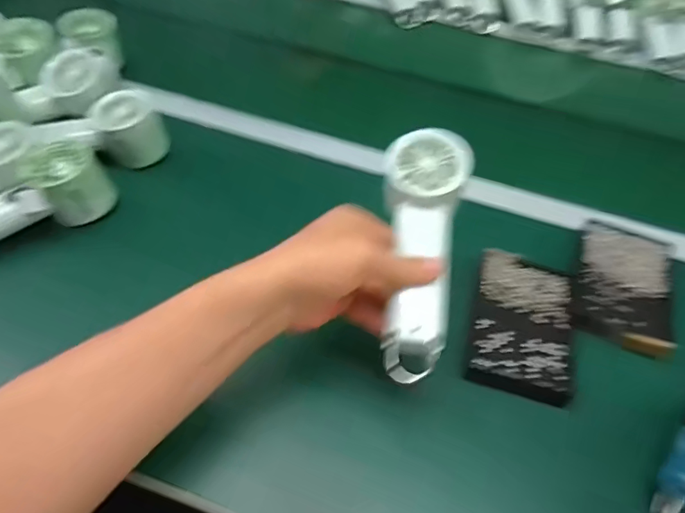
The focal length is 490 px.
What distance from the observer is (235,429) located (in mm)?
410

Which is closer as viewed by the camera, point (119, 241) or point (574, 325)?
point (574, 325)

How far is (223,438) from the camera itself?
0.407 metres

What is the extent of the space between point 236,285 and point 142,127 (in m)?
0.315

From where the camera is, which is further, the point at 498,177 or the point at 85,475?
the point at 498,177

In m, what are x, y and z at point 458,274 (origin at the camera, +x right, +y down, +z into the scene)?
(0.118, 0.019, 0.496)

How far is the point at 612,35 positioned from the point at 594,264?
1.821 feet

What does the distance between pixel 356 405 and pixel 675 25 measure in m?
0.896

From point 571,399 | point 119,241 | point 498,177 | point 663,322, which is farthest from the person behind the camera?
point 498,177

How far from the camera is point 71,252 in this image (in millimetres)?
559

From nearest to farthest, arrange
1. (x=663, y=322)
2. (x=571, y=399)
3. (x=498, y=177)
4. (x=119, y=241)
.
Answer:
(x=571, y=399) → (x=663, y=322) → (x=119, y=241) → (x=498, y=177)

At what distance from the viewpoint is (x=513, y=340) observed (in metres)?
0.440

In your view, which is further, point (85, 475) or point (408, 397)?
point (408, 397)

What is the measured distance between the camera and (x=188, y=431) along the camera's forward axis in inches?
15.44

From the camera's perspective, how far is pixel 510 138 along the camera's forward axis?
1.347m

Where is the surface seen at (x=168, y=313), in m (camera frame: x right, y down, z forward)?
(-0.112, 0.037, 0.314)

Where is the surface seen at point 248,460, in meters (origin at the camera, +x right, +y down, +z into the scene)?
(-0.079, 0.172, 0.413)

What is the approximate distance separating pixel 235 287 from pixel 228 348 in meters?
0.043

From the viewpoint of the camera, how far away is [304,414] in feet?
1.410

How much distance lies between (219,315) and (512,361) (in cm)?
26.0

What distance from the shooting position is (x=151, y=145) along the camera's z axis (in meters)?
0.564

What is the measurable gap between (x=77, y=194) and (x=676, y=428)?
1.833ft

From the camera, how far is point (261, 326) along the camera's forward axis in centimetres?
33.4
